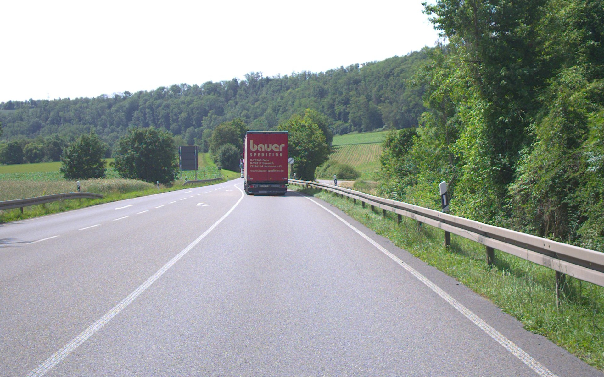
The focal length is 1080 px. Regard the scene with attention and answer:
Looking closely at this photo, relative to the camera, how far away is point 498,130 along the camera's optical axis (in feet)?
101

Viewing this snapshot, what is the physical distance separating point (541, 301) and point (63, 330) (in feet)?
15.4

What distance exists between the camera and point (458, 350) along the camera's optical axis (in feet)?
30.2

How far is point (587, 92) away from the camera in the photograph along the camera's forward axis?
1092 inches

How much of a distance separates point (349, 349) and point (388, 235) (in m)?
16.5

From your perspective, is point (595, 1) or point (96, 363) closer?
point (96, 363)

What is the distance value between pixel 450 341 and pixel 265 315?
2350 mm

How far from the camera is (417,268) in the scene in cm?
1700

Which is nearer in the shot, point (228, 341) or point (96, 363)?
point (96, 363)

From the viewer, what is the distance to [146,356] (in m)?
8.84

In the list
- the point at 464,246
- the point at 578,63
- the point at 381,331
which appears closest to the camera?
the point at 381,331

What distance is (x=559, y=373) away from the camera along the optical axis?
26.9ft

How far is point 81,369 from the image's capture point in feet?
26.8

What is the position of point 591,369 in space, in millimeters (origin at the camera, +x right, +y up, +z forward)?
(2262, -1428, 8353)

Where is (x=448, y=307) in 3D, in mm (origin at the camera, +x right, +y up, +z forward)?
(1651, -1365, 12025)

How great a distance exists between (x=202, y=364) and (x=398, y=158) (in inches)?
2127

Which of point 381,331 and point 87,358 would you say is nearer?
point 87,358

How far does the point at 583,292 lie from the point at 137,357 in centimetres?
508

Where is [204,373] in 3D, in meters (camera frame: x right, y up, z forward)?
(-0.72, -1.42, 8.17)

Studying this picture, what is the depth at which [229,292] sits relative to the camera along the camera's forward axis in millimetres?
13548

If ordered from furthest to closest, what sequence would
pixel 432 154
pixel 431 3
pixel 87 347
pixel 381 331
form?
1. pixel 432 154
2. pixel 431 3
3. pixel 381 331
4. pixel 87 347

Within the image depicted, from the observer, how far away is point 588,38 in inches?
1134

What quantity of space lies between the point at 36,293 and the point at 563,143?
17.0m
